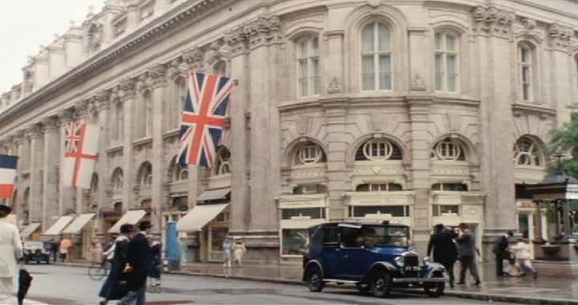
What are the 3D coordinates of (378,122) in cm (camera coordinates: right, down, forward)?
(381, -126, 3372)

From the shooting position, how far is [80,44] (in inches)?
2459

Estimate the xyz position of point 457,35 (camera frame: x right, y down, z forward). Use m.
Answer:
(7.49, -5.22, 35.31)

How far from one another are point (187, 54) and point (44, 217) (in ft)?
85.5

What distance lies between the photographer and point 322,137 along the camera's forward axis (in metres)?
34.4

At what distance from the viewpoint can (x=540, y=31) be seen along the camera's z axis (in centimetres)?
3825

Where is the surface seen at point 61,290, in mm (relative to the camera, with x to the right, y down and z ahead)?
(-6497, 3933, 22721)

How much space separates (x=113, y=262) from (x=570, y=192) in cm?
1786

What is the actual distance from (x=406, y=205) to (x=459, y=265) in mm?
3680

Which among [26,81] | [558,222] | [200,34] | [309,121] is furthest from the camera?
[26,81]

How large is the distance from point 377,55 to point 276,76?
4882 millimetres

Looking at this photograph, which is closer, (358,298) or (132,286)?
(132,286)

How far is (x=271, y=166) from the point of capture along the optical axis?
3584 centimetres

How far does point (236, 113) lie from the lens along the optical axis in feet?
126

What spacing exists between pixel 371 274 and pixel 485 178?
16.0 metres

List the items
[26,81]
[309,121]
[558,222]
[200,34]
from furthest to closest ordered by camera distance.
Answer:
[26,81]
[200,34]
[309,121]
[558,222]

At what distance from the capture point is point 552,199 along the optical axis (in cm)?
2680

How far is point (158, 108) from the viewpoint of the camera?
45811 mm

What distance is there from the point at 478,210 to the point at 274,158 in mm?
9231

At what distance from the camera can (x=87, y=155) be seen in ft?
152

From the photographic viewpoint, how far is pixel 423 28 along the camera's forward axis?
34.1 metres

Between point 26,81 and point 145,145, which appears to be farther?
point 26,81

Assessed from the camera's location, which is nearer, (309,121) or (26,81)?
(309,121)
